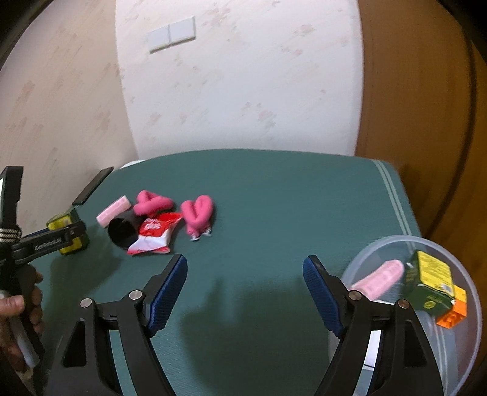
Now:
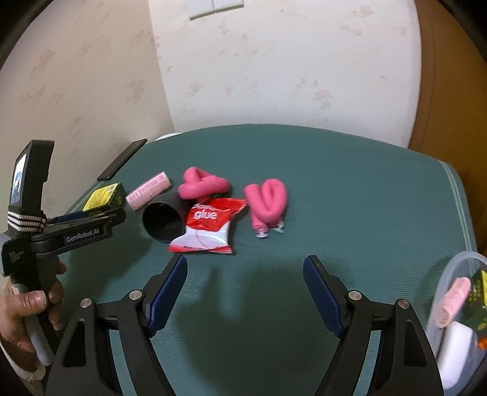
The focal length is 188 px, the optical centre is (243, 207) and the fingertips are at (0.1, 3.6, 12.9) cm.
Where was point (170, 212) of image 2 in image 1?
[128, 225]
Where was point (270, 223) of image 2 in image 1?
[200, 229]
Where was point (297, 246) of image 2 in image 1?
[221, 245]
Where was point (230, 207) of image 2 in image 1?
[171, 219]
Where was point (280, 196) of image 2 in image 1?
[207, 207]
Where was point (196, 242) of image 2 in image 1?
[145, 246]
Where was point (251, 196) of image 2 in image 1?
[185, 209]
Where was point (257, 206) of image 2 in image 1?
[189, 216]
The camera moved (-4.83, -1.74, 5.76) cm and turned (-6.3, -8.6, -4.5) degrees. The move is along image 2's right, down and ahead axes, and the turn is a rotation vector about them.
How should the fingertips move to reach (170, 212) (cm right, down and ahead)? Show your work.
In image 1: (128, 225)
Lens distortion: too large to triangulate
Depth by eye ≈ 21.6 cm
Right of the camera ≈ -8.8 cm
Down from the camera ≈ 0.6 cm
Offset = (right, down, depth) − fingertips = (-8.8, 0.6, 21.6) − (0.1, 3.6, 12.9) = (-8.9, -3.0, 8.7) cm
If I closed now, would that point be between the fingertips? no
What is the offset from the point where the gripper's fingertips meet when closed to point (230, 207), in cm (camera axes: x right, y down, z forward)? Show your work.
In image 1: (171, 219)
Lens distortion: too large to triangulate
Depth by eye ≈ 20.0 cm
Right of the camera = (x − centre x) × depth / focal length = (230 − 243) × 20.0 / 188 = -1.4 cm
Down from the camera = (y − centre y) × depth / focal length = (207 − 207) × 20.0 / 188 = 0.0 cm
Offset = (right, down, depth) − fingertips = (-1.4, 0.0, 20.0) − (0.1, 3.6, 12.9) = (-1.5, -3.6, 7.1) cm
If I closed now, would that point be between the fingertips? no
